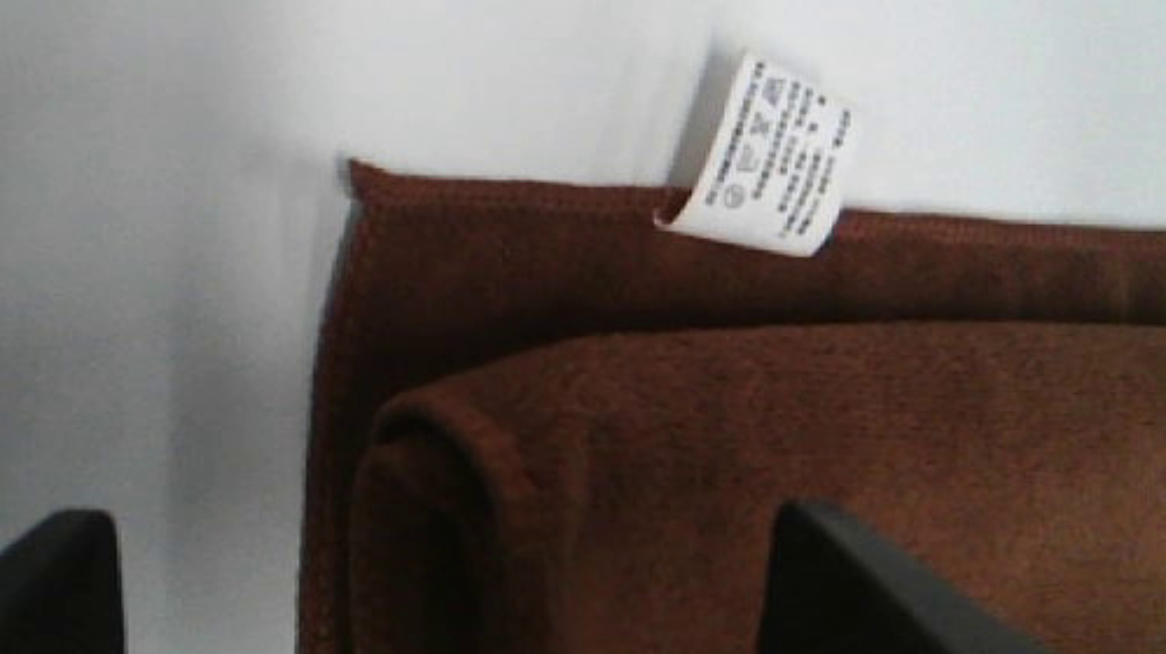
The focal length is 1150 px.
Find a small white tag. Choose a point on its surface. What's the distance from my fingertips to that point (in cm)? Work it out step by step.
Where the fingertips would meet: pixel (441, 588), depth ≈ 12.1 cm
Small white tag: pixel (765, 152), depth ≈ 18.4 cm
Ahead = object depth − fingertip depth = 18.4 − 12.1 = 6.3 cm
Right of the fingertips ≈ 5.2 cm
Down from the fingertips ≈ -5.3 cm
Straight-line distance = √(ahead² + right² + down²) = √(6.3² + 5.2² + (-5.3)²) = 9.7 cm
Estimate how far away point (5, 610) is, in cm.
9.4
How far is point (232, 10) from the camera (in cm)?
15.6
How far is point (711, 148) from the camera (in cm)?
18.2
